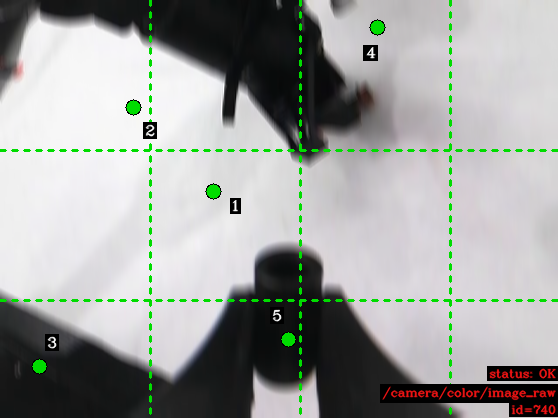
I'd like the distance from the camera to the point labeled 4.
Depth: 392 mm.
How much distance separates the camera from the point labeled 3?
The point labeled 3 sits about 437 mm away.
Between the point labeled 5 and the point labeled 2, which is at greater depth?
It's the point labeled 2.
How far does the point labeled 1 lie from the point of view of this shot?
Close to 420 mm.
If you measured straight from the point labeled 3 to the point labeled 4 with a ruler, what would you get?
That's roughly 466 mm.
